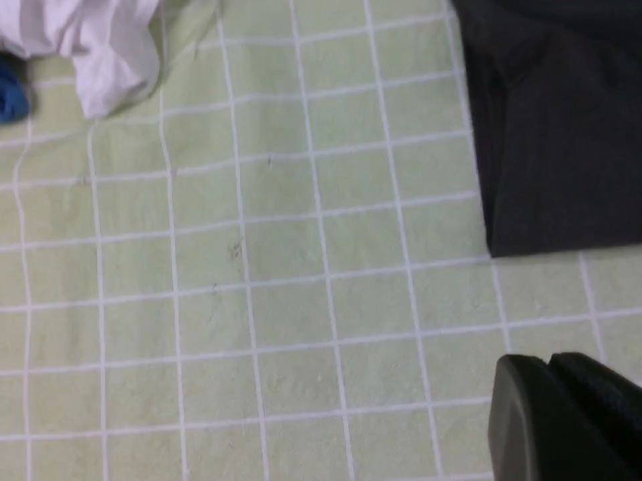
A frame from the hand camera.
So how far is pixel <369, 84> from pixel <497, 98>, in m? Format: JSON -> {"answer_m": 0.077}
Depth estimate for pixel <106, 147>, please. Measure in m. Format: JSON -> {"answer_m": 0.384}
What's the camera depth reading for pixel <250, 86>, in m? Format: JSON -> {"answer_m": 0.372}
